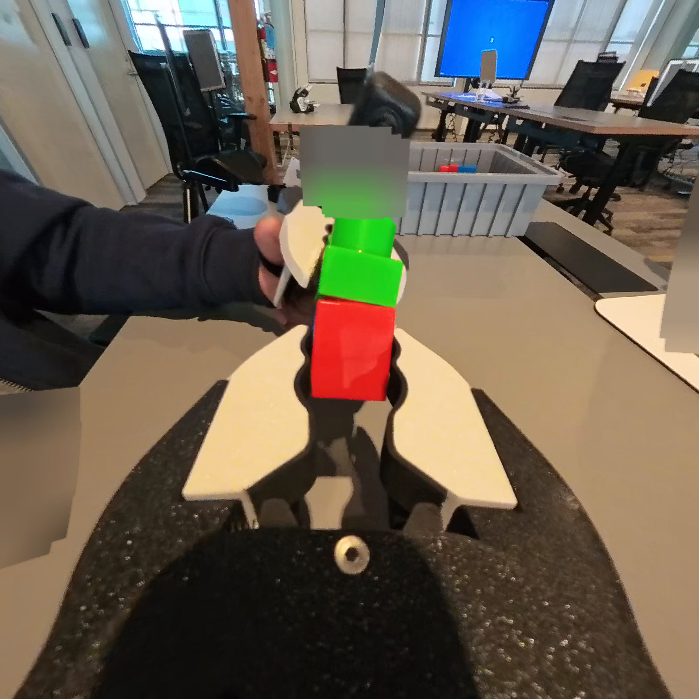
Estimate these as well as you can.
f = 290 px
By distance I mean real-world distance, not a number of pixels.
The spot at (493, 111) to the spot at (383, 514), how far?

The distance is about 3.50 m.

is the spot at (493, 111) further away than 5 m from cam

Nope.

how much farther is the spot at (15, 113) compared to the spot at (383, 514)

My estimate is 1.57 m.

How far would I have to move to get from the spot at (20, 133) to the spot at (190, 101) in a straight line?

They're about 1.02 m apart.

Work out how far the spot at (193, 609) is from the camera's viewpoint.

The camera is 0.04 m from the spot at (193, 609).

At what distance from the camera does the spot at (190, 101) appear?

2.05 m from the camera.

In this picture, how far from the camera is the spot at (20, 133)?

Depth: 1.79 m.

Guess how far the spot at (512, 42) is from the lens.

Looks like 4.63 m.

